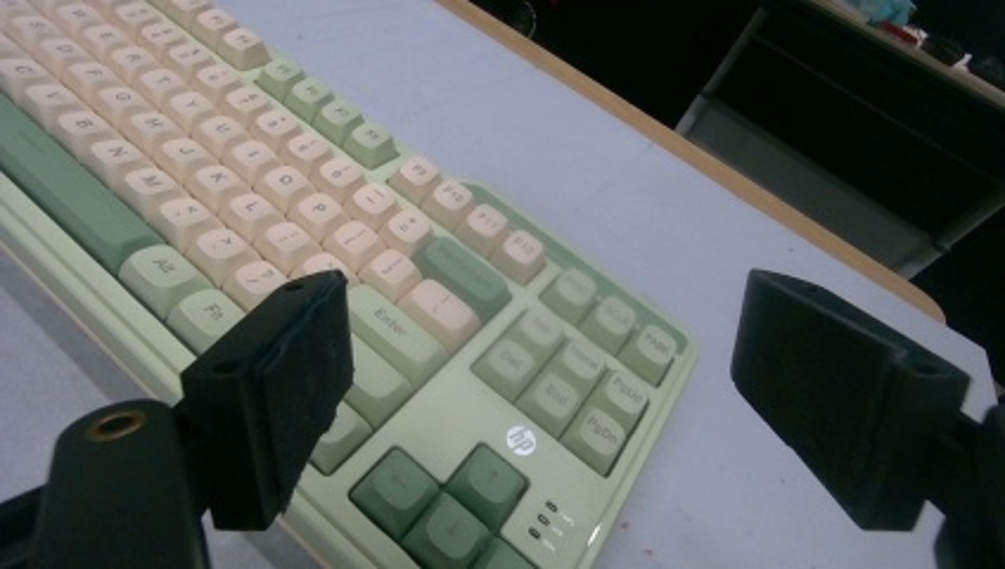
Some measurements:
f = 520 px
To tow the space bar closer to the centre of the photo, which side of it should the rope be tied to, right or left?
Right.

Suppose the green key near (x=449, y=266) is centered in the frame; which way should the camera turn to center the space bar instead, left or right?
Left.

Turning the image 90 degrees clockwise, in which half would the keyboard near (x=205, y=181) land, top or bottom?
Top.

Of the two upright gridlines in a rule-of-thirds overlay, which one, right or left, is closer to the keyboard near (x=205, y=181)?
Left.

